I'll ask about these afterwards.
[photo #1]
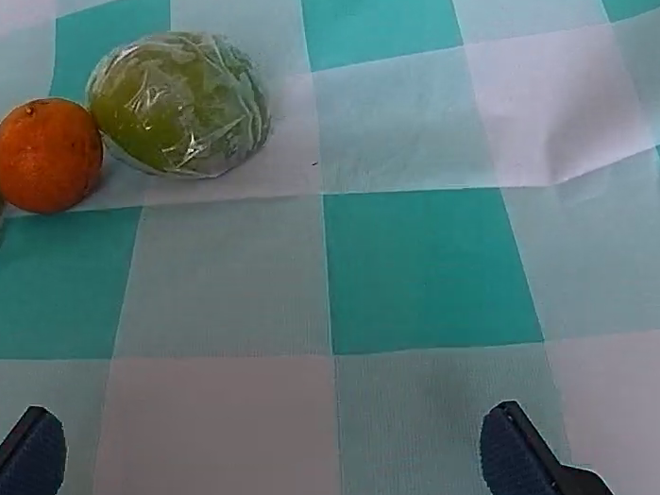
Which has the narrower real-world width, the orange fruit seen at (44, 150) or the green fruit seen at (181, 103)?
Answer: the orange fruit
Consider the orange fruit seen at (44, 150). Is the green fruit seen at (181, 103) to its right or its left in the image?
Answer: right
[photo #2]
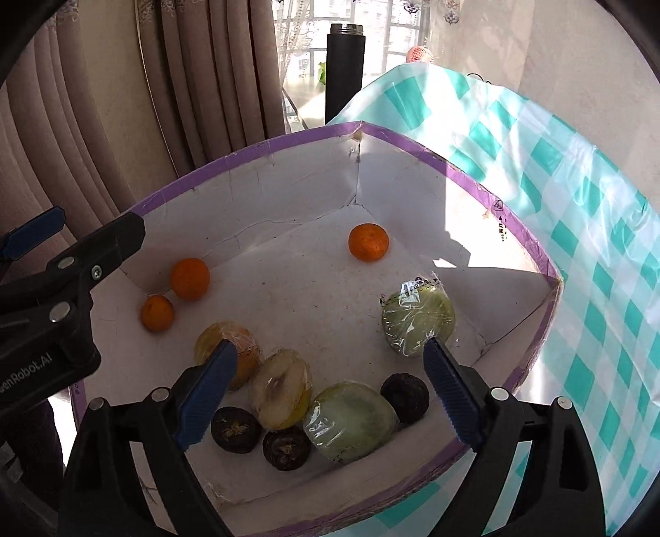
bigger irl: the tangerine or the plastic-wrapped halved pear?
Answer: the plastic-wrapped halved pear
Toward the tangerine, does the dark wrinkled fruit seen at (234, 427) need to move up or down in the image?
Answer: up
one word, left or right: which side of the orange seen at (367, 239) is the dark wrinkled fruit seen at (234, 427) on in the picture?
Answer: left
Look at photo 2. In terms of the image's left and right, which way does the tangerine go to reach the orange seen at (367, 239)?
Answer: right
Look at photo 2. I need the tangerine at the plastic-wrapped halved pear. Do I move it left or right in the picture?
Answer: right
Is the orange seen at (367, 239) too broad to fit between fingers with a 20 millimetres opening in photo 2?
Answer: yep
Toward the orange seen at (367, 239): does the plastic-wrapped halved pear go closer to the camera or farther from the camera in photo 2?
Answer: farther
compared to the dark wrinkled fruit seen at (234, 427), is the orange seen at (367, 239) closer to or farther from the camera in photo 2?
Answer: farther
